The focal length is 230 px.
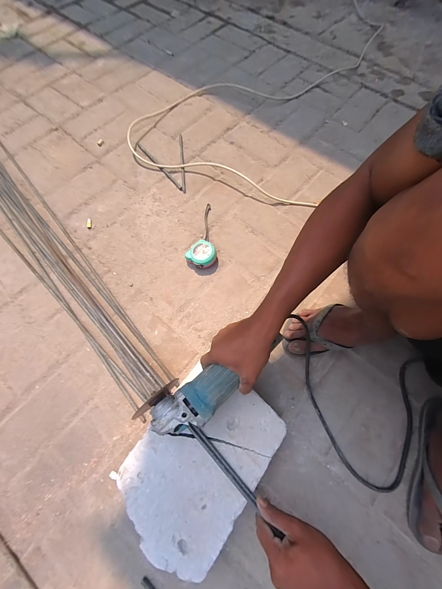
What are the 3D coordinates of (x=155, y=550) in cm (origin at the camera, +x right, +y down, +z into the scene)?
(-9.7, 38.1, 34.1)

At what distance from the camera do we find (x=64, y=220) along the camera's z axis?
65.1cm

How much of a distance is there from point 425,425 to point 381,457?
10.9 cm

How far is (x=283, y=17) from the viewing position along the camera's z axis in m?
1.050

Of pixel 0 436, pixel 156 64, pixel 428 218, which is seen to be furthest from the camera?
pixel 156 64

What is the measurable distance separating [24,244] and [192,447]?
2.169 ft

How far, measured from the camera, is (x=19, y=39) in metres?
1.071

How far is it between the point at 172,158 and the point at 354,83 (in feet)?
2.424

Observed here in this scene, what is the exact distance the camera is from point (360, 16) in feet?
3.298

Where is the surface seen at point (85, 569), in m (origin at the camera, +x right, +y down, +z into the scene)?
(-0.231, 0.467, 0.390)

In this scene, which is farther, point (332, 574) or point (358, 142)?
point (358, 142)

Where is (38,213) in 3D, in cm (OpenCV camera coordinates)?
(-52.5, -23.3, 65.8)

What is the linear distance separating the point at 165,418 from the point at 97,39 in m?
1.589

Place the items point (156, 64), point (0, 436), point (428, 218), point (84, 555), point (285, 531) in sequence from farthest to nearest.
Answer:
point (156, 64), point (0, 436), point (84, 555), point (285, 531), point (428, 218)

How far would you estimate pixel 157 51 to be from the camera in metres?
0.993

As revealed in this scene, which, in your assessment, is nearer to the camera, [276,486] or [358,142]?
[276,486]

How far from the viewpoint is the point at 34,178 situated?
716 millimetres

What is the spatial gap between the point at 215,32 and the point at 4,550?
5.823 feet

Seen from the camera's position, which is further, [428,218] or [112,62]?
[112,62]

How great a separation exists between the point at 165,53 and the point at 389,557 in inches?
66.32

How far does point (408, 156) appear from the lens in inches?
7.73

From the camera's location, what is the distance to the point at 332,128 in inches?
29.86

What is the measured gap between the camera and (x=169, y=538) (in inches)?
13.60
